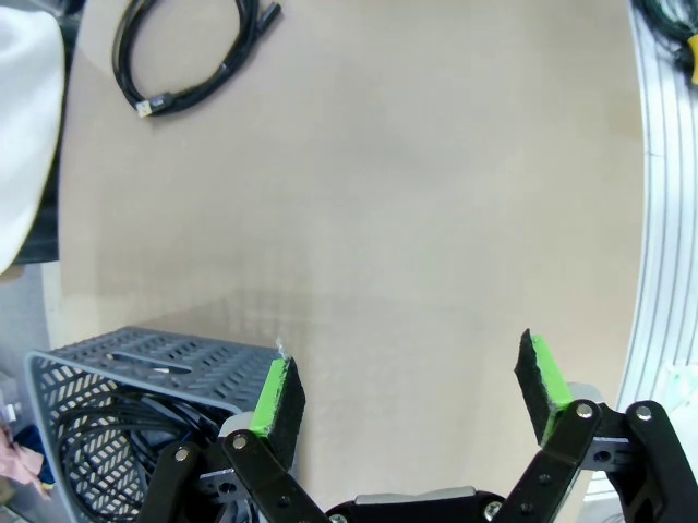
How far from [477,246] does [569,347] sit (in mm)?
126

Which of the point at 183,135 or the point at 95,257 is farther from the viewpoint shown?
the point at 95,257

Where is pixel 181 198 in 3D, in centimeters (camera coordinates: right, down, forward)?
(-15.5, -6.3, 33.7)

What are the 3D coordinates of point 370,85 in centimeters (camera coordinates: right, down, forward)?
(1.6, -15.0, 30.3)

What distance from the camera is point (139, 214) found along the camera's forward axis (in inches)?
13.61

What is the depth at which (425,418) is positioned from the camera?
33.3cm

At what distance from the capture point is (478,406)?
325mm

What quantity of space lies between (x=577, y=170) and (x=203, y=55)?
35.1 cm

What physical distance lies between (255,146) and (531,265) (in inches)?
9.96

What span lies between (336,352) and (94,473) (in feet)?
0.96

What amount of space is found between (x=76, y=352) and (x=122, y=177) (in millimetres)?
179

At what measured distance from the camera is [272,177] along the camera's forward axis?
0.32m

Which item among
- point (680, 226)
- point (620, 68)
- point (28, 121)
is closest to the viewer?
point (620, 68)

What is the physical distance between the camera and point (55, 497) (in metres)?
1.81

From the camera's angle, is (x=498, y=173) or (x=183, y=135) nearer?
(x=498, y=173)

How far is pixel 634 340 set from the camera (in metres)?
0.43

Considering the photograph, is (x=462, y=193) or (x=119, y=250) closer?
(x=462, y=193)

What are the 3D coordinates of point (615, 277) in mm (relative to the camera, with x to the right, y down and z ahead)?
(234, 9, 294)

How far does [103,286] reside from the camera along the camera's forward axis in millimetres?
363

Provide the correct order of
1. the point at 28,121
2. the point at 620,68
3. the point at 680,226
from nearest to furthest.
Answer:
the point at 620,68 → the point at 28,121 → the point at 680,226

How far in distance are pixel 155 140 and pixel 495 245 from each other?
323 mm

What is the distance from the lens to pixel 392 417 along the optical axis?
1.105ft

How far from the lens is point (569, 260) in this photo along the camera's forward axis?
11.77 inches
